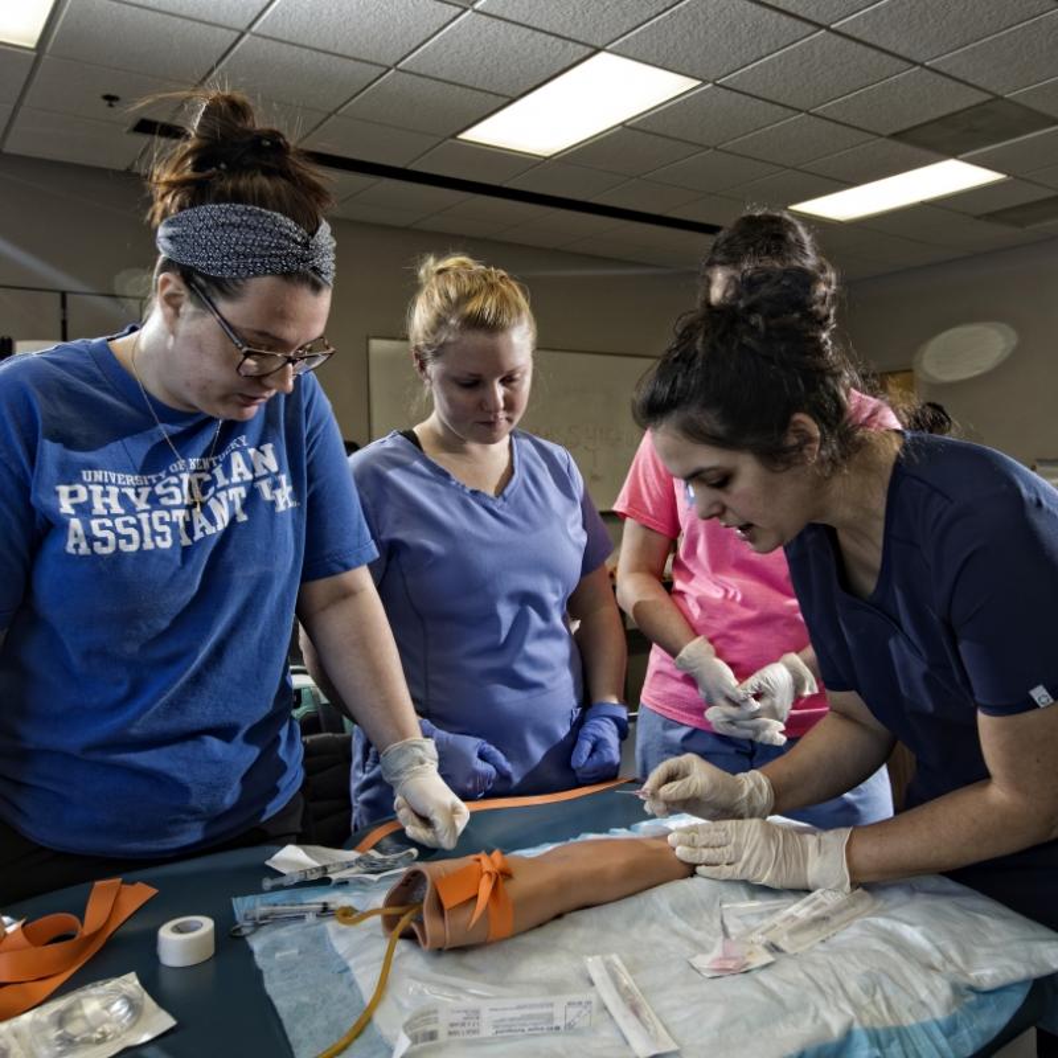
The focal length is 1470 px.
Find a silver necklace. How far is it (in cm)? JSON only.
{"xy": [164, 431], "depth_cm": 158.8}
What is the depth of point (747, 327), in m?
1.46
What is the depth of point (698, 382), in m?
1.46
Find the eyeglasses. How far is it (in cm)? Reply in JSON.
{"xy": [266, 356], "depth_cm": 157.4}
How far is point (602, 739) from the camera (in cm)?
194.3
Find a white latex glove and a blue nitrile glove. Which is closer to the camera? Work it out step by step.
White latex glove: pixel (766, 853), depth ~ 153.1 cm
Blue nitrile glove: pixel (467, 762), depth ~ 180.8 cm
Depths: 153.1 < 180.8
Closer to the camera: white latex glove
